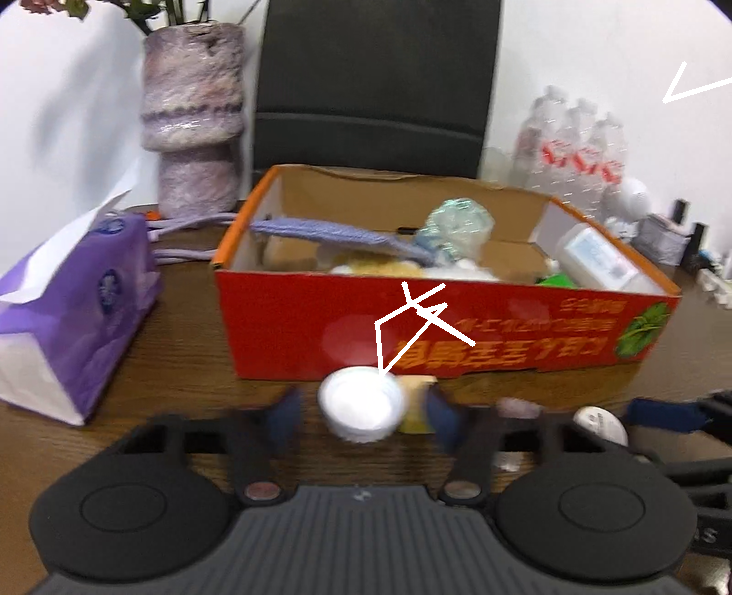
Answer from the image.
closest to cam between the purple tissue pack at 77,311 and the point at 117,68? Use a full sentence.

Comparing the purple tissue pack at 77,311 with the point at 117,68, the nearer to the camera is the purple tissue pack at 77,311.

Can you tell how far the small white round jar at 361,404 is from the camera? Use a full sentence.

The distance between the camera and the small white round jar at 361,404 comes out to 0.157 m.

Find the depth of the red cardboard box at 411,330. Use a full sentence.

The range from the camera to the red cardboard box at 411,330 is 0.168 m.

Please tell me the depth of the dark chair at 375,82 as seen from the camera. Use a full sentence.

The z-distance from the camera to the dark chair at 375,82 is 0.300 m.

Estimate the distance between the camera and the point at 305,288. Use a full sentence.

Looking through the camera, the point at 305,288 is about 0.147 m away.

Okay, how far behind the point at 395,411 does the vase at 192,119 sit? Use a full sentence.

Measured from the camera, the vase at 192,119 sits behind the point at 395,411 by 0.136 m.

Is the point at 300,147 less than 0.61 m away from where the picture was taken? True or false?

True.

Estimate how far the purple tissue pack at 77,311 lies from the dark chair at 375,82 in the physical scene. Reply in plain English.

Straight-line distance, the dark chair at 375,82 to the purple tissue pack at 77,311: 0.332 m.

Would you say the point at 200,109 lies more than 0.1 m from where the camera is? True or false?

True.

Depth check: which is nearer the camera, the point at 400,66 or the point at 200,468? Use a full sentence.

For the point at 400,66 versus the point at 200,468, closer to the camera is the point at 200,468.

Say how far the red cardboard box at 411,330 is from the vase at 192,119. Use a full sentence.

As the crow flies, the red cardboard box at 411,330 to the vase at 192,119 is 0.320 m.

